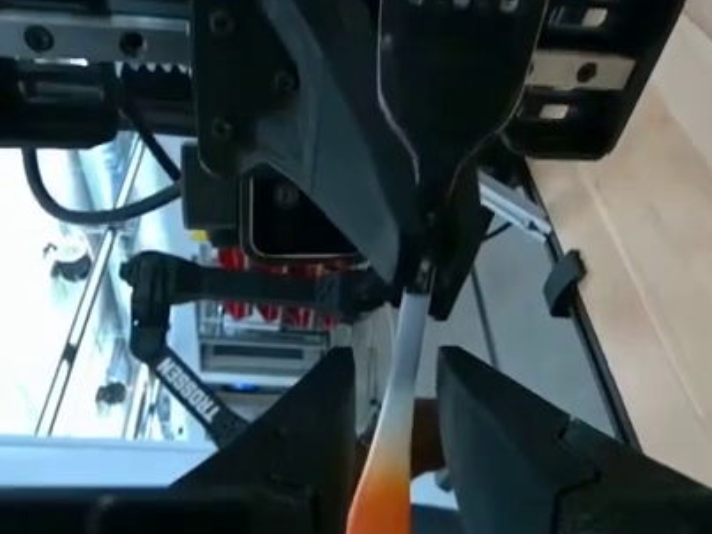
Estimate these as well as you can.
Prompt: How far left or right should I steer the arm to line up with the fork at 462,15, in inches?
Response: 0.3 inches right

Prompt: Before grasping, in my camera's picture, do I need to go up or down to point straight at the fork at 462,15?
Response: Up

